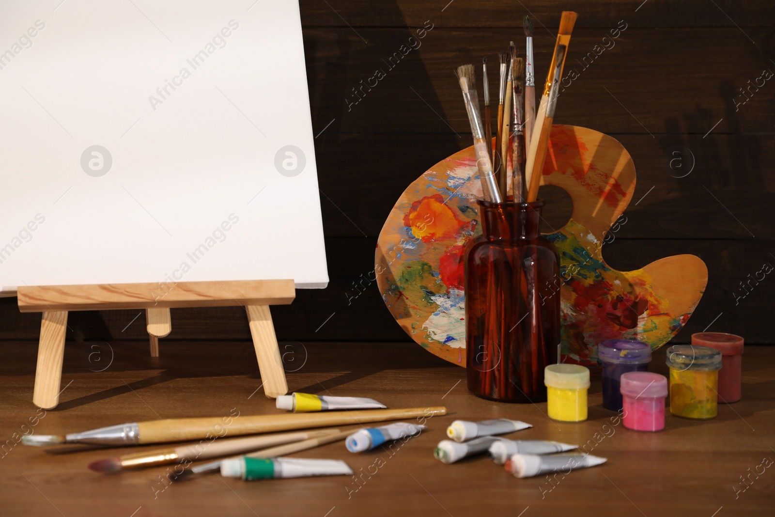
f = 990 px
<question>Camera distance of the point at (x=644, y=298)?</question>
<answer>Close to 70.2 centimeters.</answer>
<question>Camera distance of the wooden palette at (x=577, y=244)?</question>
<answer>Close to 70.5 centimeters.</answer>
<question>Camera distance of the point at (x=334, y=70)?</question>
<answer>Close to 82.2 centimeters.</answer>
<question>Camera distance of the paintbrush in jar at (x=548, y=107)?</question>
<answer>Close to 64.1 centimeters.</answer>
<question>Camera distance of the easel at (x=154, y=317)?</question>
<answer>Close to 69.6 centimeters.</answer>
